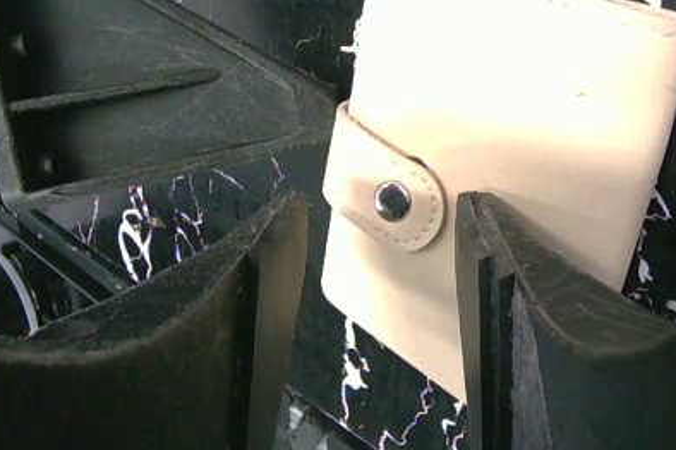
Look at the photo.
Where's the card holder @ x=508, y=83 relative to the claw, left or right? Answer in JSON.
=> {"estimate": "right"}
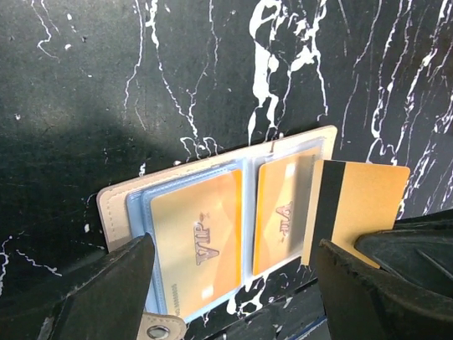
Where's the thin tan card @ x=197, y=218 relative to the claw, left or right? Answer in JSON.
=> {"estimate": "left"}
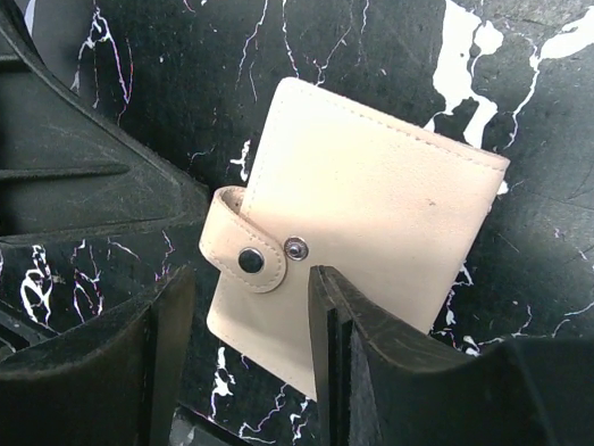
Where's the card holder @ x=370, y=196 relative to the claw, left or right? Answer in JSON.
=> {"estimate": "right"}
